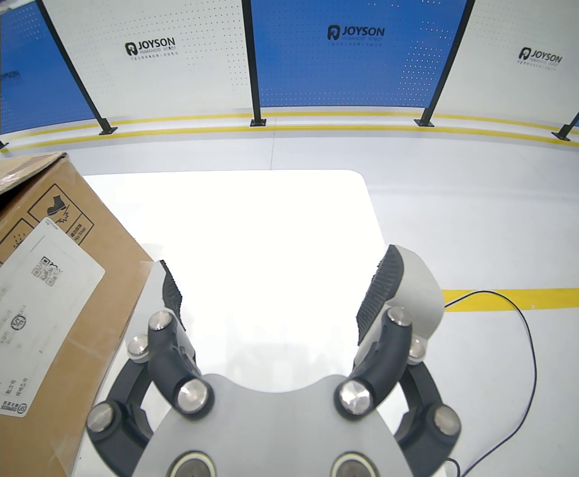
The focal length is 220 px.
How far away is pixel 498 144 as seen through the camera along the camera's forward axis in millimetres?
1652

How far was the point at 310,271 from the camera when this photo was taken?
0.28 meters

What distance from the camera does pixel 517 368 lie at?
65.8 centimetres

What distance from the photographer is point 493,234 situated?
1061 mm

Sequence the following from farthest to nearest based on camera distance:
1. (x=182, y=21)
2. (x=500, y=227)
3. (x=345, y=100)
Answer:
(x=345, y=100) → (x=182, y=21) → (x=500, y=227)

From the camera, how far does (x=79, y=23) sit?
1383mm

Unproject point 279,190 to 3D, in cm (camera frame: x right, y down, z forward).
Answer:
(-0.7, -8.1, 38.2)

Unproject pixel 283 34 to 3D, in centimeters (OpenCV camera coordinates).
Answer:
(0.6, -148.7, 149.8)

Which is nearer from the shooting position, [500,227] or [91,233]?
[91,233]

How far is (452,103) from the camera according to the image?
1804 mm

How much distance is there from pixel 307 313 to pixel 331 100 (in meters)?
2.09

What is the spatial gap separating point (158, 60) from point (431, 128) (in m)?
2.32

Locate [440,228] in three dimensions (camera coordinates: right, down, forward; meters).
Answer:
(0.806, -0.049, 1.091)

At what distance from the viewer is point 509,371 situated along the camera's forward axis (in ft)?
2.15

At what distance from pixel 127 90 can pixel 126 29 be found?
1.547ft

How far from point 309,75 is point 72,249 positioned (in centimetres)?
205.4

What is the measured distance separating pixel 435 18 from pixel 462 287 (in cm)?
184.0

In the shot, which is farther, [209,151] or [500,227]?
[209,151]

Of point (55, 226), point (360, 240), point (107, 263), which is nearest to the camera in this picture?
point (55, 226)

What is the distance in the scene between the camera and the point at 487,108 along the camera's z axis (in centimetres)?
180.7

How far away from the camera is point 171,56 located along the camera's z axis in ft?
5.28

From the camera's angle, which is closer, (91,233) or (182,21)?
(91,233)

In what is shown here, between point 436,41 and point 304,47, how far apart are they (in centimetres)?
97.7
